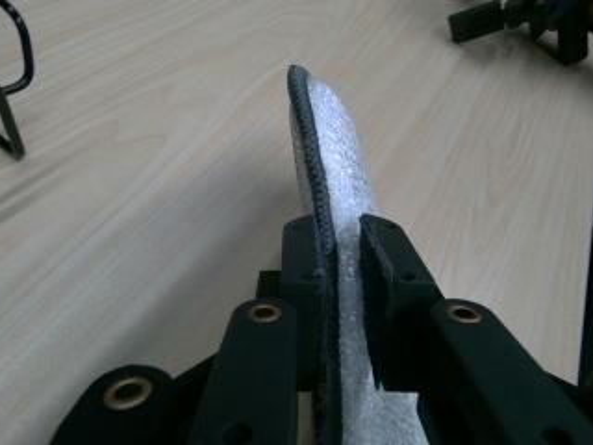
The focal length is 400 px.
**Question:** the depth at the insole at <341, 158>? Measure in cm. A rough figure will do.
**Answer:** 12

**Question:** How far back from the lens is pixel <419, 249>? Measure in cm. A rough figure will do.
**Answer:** 21

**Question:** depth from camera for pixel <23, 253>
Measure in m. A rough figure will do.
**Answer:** 0.15

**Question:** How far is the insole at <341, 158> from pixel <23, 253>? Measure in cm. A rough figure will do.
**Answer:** 13

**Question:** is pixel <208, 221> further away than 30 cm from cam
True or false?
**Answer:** False.

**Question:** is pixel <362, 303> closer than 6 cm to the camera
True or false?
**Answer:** False.

